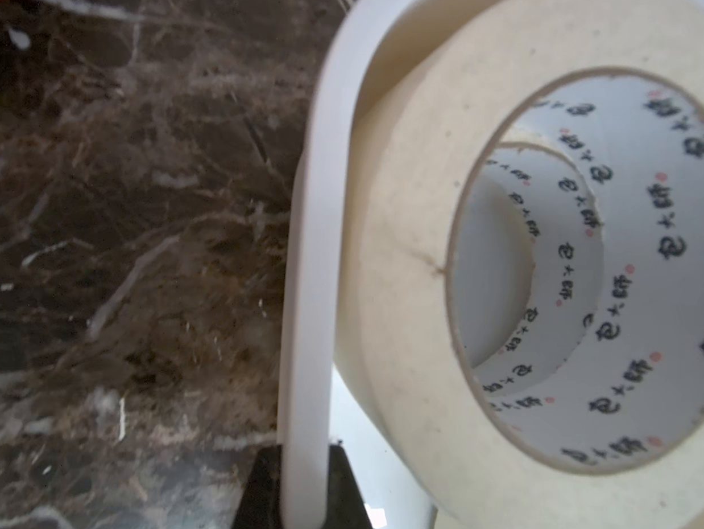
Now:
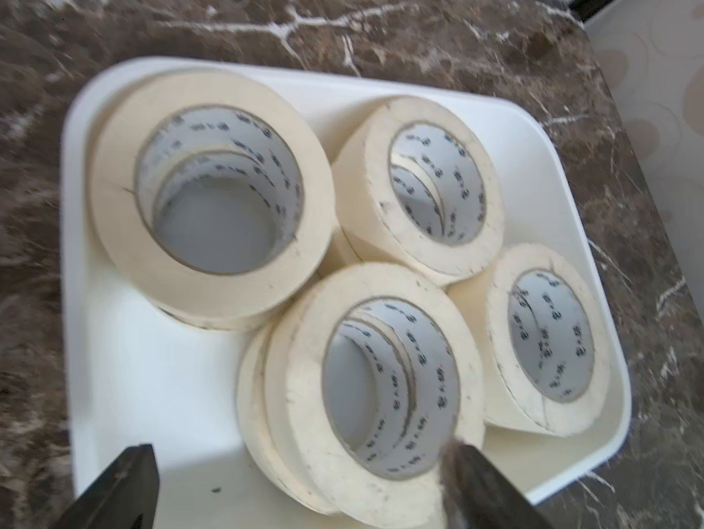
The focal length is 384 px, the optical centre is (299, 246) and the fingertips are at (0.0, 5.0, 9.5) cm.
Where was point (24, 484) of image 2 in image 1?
[163, 514]
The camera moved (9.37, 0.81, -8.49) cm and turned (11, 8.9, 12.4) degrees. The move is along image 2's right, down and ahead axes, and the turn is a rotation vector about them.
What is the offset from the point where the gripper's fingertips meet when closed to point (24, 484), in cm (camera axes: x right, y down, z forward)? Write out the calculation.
In image 1: (163, 514)
Lens distortion: small
With the camera's turn undone = (163, 514) rotated by (-11, -8.9, -12.4) degrees = (146, 706)
Shift in y = 706 − 484 = 222 px
Pixels from centre = 706 − 246 = 460 px
Depth = (focal length × move down − pixels from centre × move ahead) / shift = (384 × 0.81 − 460 × (-8.49)) / 222 = (311.04 − (-3905.4)) / 222 = 4216.44 / 222 = 19.0 cm
Right of the camera ≈ -13.7 cm
Down from the camera ≈ 11.0 cm
Offset = (right, down, depth) − fingertips = (-13.7, 11.0, 19.0) − (0.0, 5.0, 9.5) = (-13.7, 6.0, 9.5) cm
Would closing now pinch that exact spot? no
